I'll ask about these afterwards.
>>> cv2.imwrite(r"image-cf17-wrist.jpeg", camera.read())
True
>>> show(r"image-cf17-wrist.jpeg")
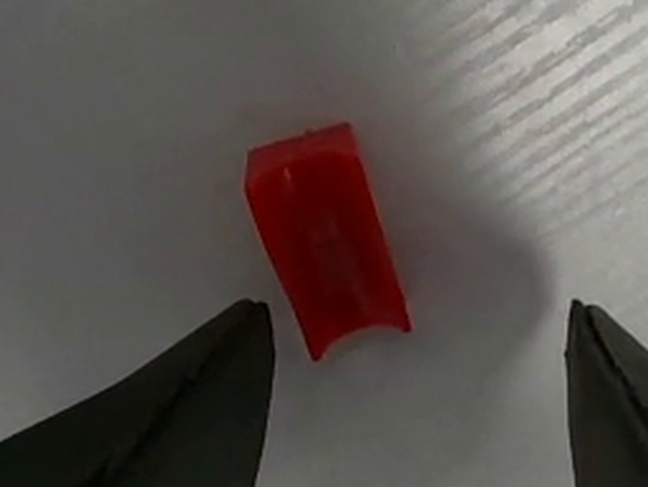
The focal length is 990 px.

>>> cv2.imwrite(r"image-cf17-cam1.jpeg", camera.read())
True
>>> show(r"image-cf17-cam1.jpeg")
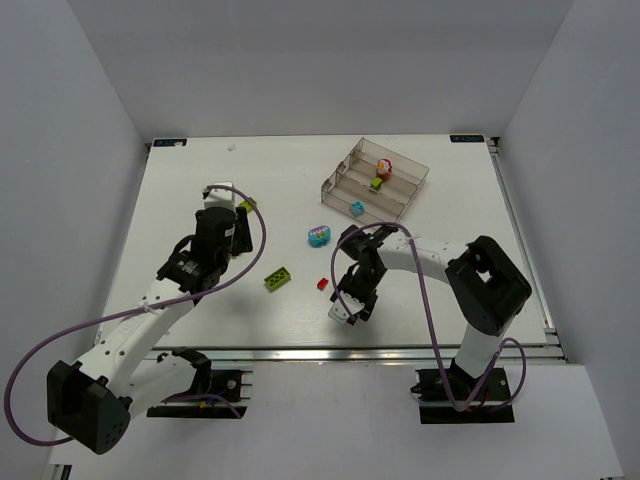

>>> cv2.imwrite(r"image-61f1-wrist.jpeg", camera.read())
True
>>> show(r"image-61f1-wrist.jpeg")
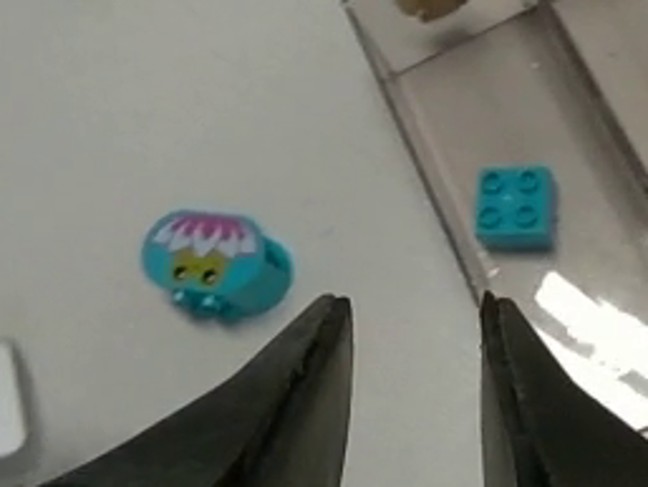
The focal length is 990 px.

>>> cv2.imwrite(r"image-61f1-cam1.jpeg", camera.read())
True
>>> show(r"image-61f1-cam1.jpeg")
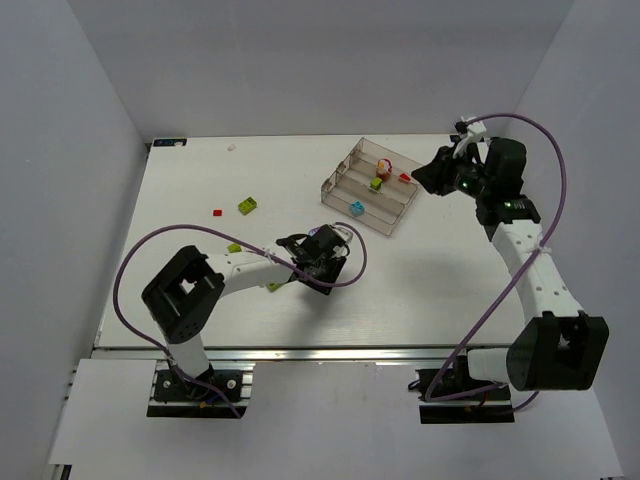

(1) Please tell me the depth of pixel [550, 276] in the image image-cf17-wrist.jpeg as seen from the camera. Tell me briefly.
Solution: Roughly 157 millimetres from the viewpoint.
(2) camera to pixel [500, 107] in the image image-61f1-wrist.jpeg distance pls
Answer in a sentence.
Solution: It's 467 millimetres away.
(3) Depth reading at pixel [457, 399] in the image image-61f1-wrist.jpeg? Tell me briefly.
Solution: Roughly 423 millimetres.
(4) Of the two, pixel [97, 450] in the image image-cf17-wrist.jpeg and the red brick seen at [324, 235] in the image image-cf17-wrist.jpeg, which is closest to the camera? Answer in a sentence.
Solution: Pixel [97, 450] in the image image-cf17-wrist.jpeg is closer to the camera.
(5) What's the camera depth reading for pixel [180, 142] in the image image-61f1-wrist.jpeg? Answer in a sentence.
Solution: It's roughly 529 millimetres from the lens.
